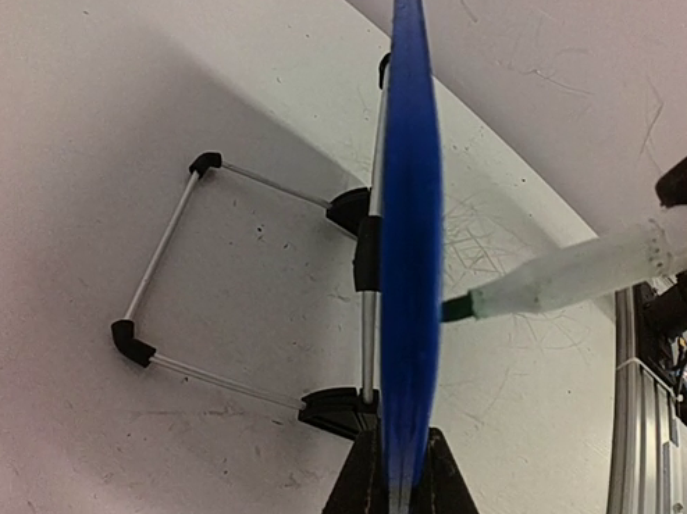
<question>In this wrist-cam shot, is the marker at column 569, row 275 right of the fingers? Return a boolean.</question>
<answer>true</answer>
